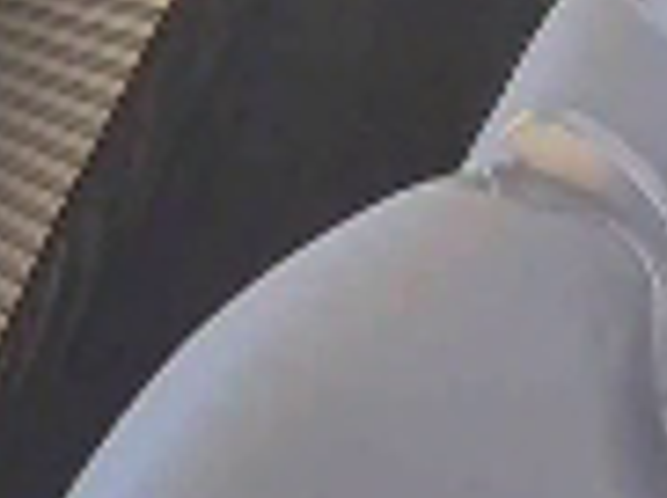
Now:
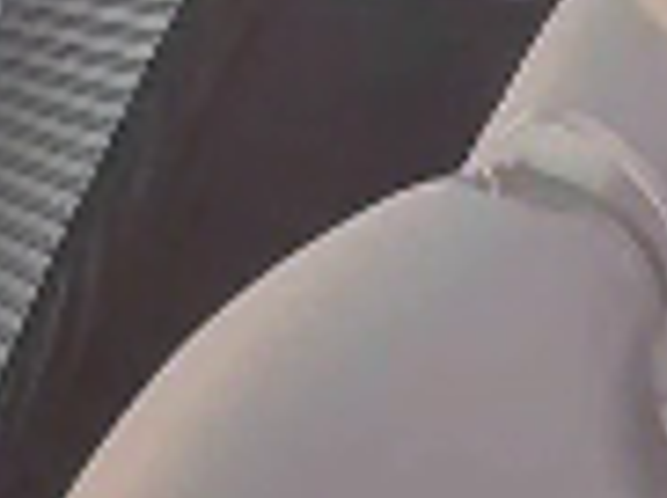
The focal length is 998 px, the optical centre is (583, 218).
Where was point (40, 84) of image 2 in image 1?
[41, 54]
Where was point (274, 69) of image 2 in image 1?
[274, 51]
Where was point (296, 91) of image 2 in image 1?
[295, 74]
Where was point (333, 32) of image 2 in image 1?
[333, 17]
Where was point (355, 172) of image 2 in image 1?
[352, 156]
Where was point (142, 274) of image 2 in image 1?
[140, 249]
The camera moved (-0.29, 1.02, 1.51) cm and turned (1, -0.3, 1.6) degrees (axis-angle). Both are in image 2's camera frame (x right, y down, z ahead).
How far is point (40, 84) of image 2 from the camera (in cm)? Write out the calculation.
In image 1: (41, 54)
Lens distortion: too large to triangulate
Depth by eye ~ 132.0 cm
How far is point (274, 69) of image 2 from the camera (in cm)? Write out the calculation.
In image 1: (274, 51)
Lens distortion: too large to triangulate
Depth by eye ~ 104.7 cm
